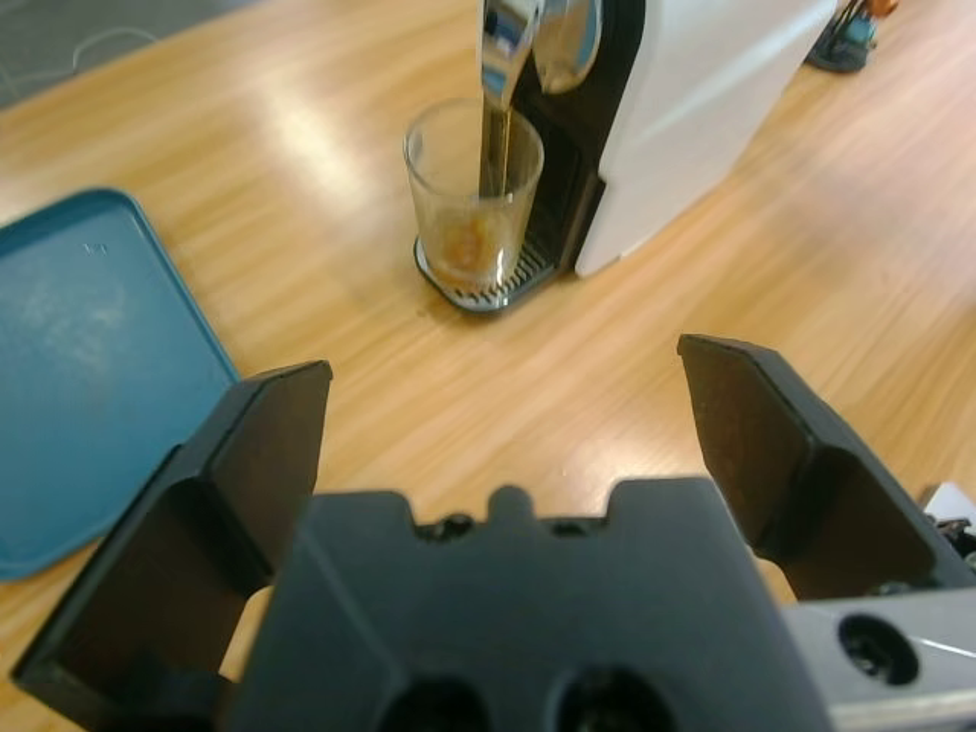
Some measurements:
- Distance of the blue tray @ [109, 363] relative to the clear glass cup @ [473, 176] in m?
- It's about 0.262 m.
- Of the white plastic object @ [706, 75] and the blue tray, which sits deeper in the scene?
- The blue tray is the more distant one.
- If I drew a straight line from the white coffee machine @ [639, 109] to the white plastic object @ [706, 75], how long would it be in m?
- 0.051 m
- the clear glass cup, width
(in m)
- About 0.066 m, judging by the image.
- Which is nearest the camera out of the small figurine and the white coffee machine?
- The white coffee machine is in front.
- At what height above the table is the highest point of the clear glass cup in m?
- It reaches 0.106 m.
